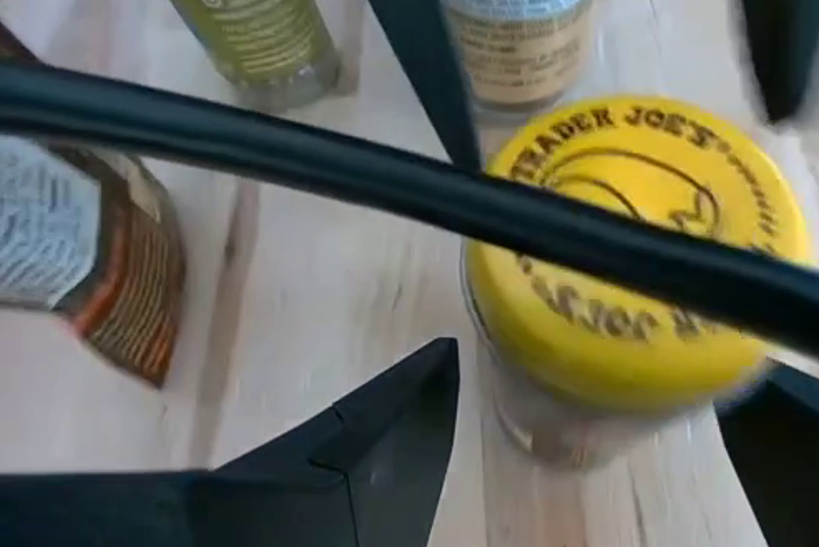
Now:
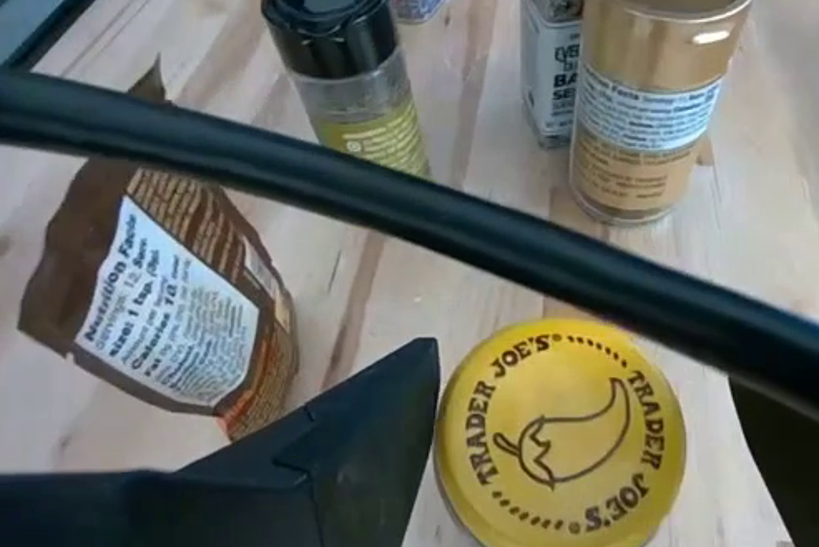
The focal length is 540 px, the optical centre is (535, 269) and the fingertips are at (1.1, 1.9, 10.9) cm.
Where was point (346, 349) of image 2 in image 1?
[241, 240]
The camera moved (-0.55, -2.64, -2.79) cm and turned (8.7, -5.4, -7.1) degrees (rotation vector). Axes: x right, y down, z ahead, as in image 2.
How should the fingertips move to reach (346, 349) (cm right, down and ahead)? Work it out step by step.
In image 1: (241, 240)
Lens distortion: small
Corrected for the turn = (241, 240) rotated by (-8.7, 5.4, 7.1) degrees = (305, 290)
Shift in y = 290 - 349 = -59 px
Pixels from centre = 290 - 269 = 21 px
Depth = (focal length × move down - pixels from centre × move ahead) / shift = (540 × (-2.64) - 21 × (-2.79)) / (-59) = (-1425.6 - (-58.59)) / (-59) = -1367.01 / (-59) = 23.2 cm
Right of the camera = (x - centre x) × depth / focal length = (346 - 535) × 23.2 / 540 = -8.1 cm
Down from the camera = (y - centre y) × depth / focal length = (349 - 269) × 23.2 / 540 = 3.4 cm
From the fingertips = (right, down, depth) - fingertips = (-8.1, 3.4, 23.2) - (1.1, 1.9, 10.9) = (-9.2, 1.5, 12.3) cm
Is that point where the fingertips would close? no
